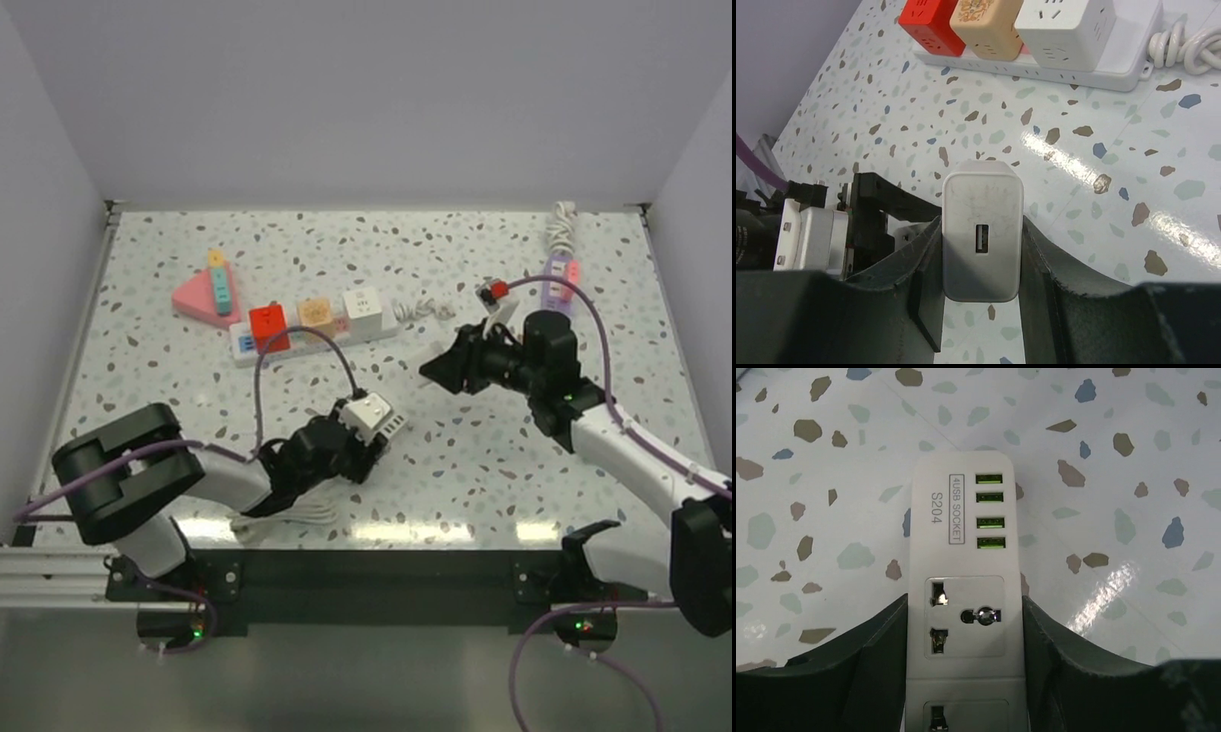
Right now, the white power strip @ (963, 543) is 3.3 centimeters from the gripper tips.
